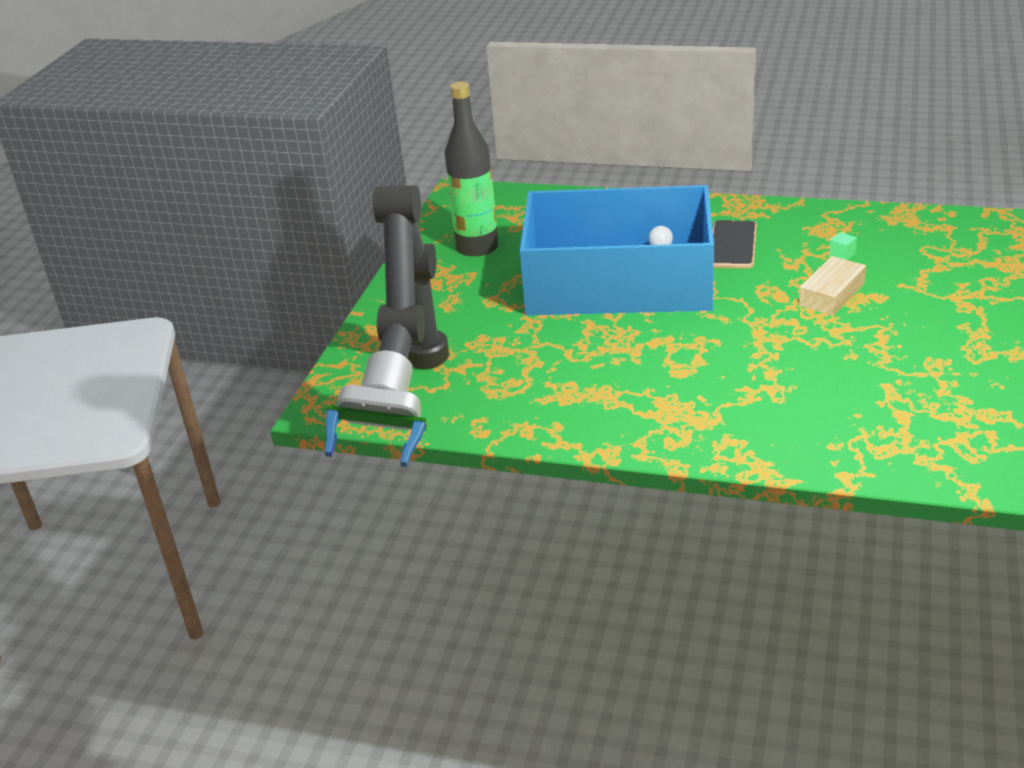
The distance of the block at (832, 285) from the point at (716, 265) is about 0.21 m.
The actual distance between the phone at (734, 243) and the bottle at (470, 180) is close to 0.46 m.
The segment joining the point at (887, 461) and the ball at (660, 236) has a length of 0.59 m.
The distance between the lens and the block at (832, 285) is 1.97 m.
The 3D distance between the point at (976, 157) and the point at (558, 672) comes to 2.27 m.
The phone at (734, 243) appears at a camera distance of 2.16 m.
